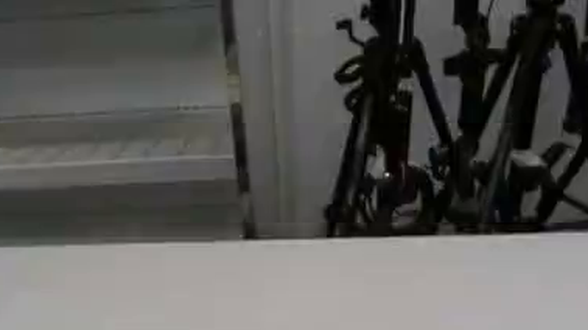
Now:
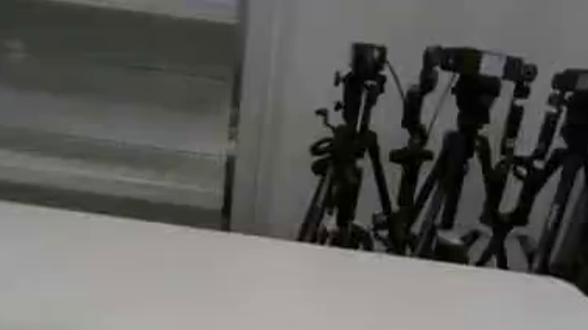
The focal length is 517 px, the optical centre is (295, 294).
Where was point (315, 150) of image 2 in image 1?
[341, 76]
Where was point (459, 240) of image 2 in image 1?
[540, 160]
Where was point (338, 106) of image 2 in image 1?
[365, 12]
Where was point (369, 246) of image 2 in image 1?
[428, 192]
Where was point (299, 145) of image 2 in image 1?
[321, 75]
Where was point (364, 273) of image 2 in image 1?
[480, 284]
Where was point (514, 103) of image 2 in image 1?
out of view
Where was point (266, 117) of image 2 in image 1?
[274, 45]
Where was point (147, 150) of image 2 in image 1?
[138, 115]
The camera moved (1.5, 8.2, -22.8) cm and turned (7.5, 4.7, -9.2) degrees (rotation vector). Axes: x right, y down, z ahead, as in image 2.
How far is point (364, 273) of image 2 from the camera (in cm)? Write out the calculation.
In image 1: (480, 284)
Lens distortion: small
With the camera's turn undone = (480, 284) rotated by (-7.5, -4.7, 9.2) degrees = (429, 377)
Shift in y = 377 - 273 = 104 px
Pixels from centre = 377 - 294 = 83 px
Depth = (focal length * move down - pixels from centre * move ahead) / shift = (517 * 8.2 - 83 * (-22.8)) / 104 = (4239.4 - (-1892.4)) / 104 = 6131.8 / 104 = 59.0 cm
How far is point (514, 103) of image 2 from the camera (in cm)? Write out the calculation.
In image 1: out of view, so can't triangulate
Depth ~ 123.7 cm
